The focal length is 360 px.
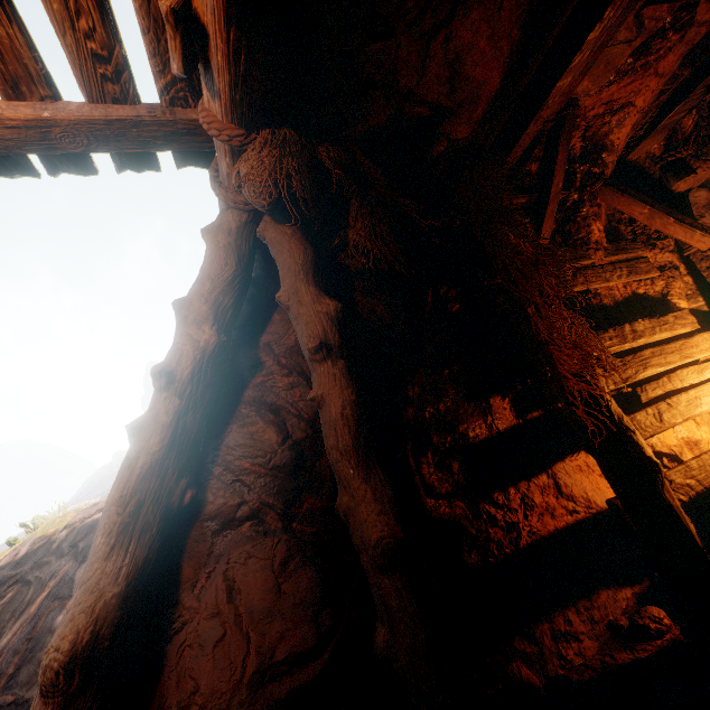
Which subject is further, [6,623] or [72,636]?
[6,623]

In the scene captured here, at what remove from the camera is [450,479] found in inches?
117

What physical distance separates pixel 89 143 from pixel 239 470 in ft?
8.39

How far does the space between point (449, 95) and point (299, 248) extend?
1.81 meters

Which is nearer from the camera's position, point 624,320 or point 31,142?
point 31,142

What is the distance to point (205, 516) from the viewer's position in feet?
7.51

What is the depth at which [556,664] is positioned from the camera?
8.42 ft

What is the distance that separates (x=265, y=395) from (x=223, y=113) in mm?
1910

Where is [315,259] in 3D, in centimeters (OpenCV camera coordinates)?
(-33, -78, 290)

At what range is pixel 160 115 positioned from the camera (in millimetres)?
2564

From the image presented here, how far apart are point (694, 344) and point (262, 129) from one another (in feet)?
15.1

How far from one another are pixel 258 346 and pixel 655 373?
3.76 m

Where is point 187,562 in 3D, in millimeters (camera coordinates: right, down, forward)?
(-1022, 1263, 2182)

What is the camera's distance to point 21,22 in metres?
2.04

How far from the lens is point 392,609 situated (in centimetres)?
203

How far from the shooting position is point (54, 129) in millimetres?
2419

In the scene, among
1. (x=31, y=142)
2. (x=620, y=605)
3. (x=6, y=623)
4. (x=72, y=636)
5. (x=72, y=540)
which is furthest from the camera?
(x=72, y=540)

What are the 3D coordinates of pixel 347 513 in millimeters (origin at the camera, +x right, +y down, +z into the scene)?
(-50, 1005, 2274)

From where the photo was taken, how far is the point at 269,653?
1983 millimetres

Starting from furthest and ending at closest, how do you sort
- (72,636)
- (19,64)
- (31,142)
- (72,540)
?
(72,540) > (31,142) > (19,64) > (72,636)

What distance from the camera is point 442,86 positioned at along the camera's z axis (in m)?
2.88

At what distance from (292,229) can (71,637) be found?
281 centimetres

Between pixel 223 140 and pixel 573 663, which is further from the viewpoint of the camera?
pixel 573 663
